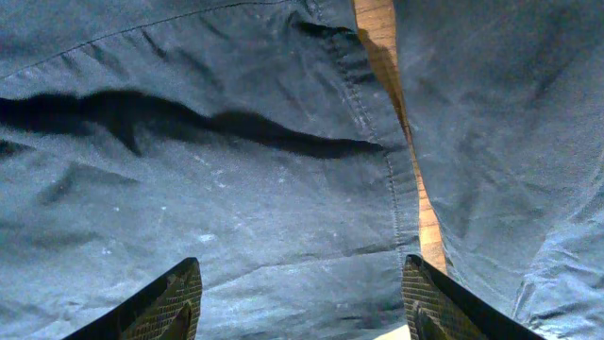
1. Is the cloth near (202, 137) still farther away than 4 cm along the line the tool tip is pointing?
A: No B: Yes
B
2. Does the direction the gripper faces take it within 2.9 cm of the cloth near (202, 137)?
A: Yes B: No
B
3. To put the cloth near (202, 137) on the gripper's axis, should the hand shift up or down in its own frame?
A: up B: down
A
